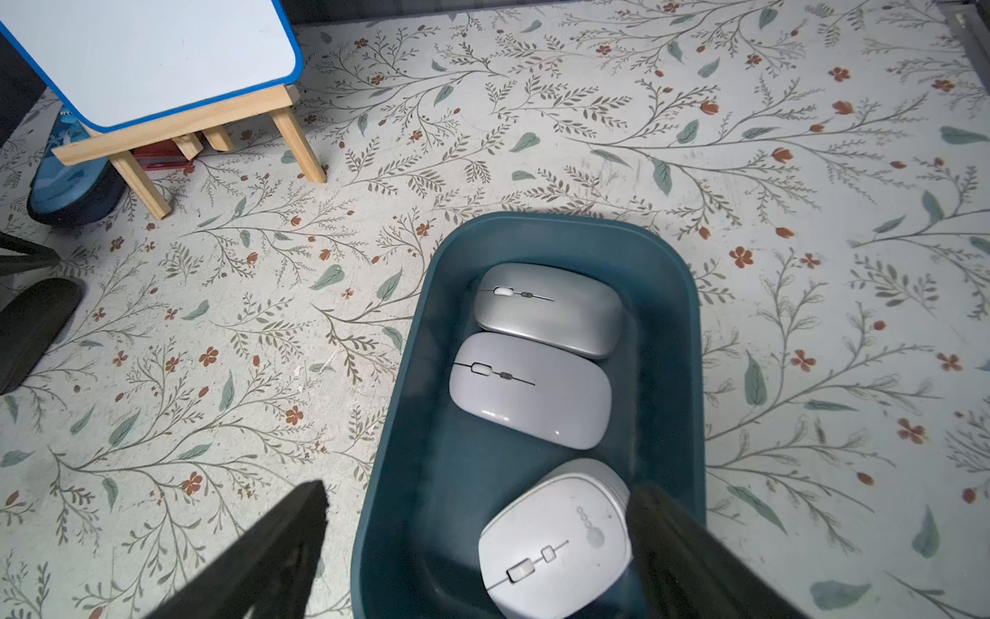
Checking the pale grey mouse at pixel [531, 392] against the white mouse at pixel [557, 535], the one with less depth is the white mouse.
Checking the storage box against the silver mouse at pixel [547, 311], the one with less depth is the storage box.
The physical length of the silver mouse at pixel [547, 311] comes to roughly 10.9 centimeters.
